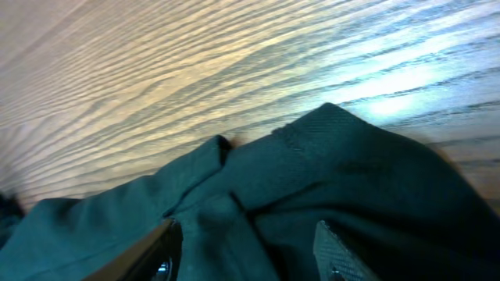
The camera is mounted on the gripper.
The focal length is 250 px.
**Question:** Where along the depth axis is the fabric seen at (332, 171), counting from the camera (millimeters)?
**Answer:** 102mm

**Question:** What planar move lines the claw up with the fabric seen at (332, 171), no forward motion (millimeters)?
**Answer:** 34mm to the right and 17mm up

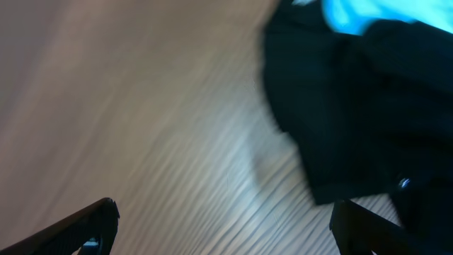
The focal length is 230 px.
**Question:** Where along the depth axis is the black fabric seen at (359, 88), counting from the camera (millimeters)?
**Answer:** 207mm

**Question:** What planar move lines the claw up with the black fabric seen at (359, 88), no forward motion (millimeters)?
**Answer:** 121mm to the right and 16mm up

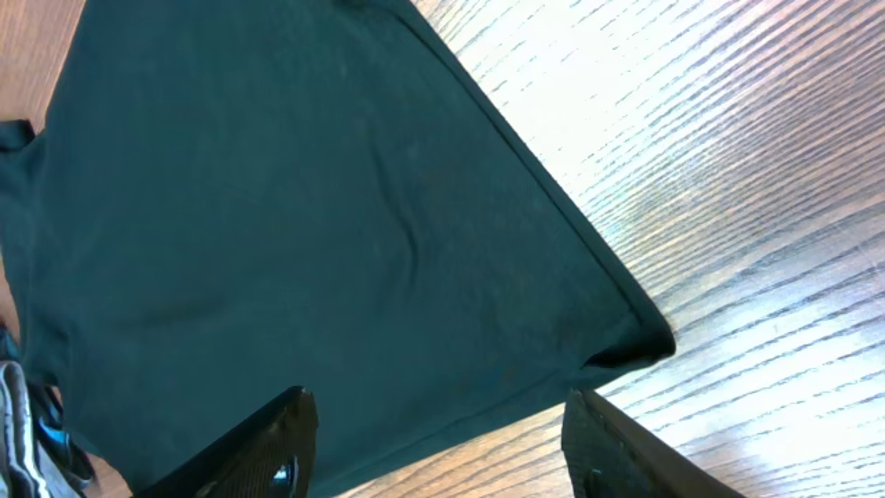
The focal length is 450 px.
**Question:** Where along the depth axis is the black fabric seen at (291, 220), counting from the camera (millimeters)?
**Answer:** 318mm

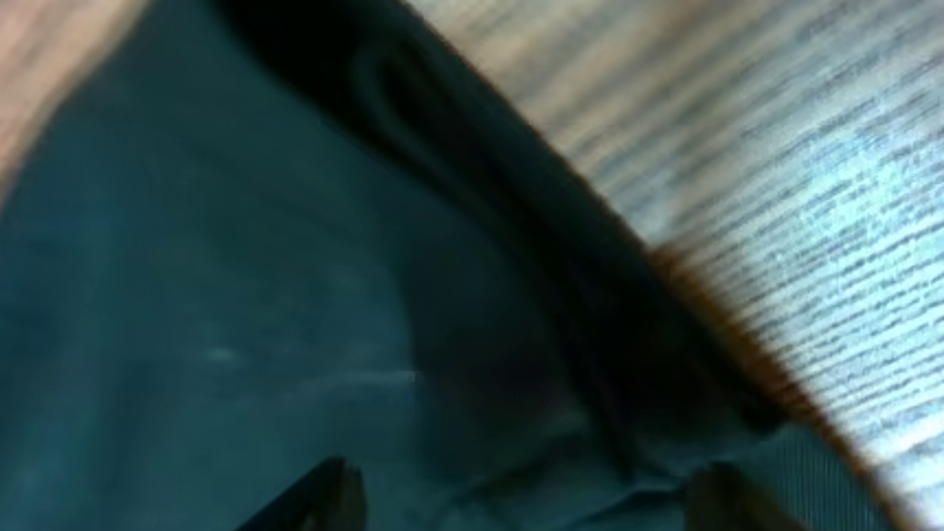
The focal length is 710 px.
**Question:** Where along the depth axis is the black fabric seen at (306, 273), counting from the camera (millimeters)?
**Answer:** 123mm

